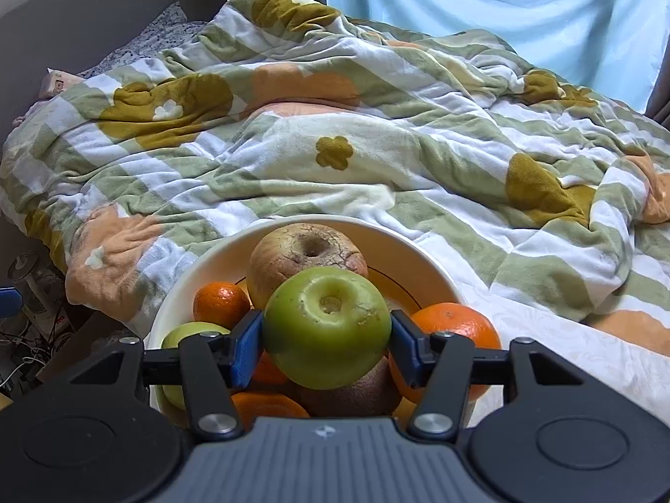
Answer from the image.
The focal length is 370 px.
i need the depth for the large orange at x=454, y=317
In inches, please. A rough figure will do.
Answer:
Its depth is about 6 in.
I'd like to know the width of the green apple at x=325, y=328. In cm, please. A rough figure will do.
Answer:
4 cm, roughly.
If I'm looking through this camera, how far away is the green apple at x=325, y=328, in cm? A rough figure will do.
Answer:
11 cm.
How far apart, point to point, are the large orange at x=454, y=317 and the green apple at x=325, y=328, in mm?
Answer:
Roughly 79 mm.
